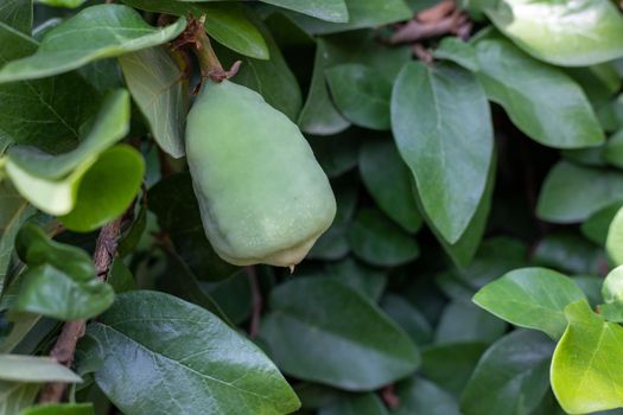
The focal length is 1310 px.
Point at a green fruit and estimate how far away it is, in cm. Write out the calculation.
Location: (255, 178)
Edges: (210, 83), (296, 263)
Apparent span = sqrt((296 - 210)^2 + (263 - 83)^2) = 199 px
True span ≈ 6.3 cm
Depth = focal length * true span / apparent span = 1310 * 6.3 / 199 = 41.5 cm
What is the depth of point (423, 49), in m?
0.57
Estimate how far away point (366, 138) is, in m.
0.57
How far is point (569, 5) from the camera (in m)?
0.54
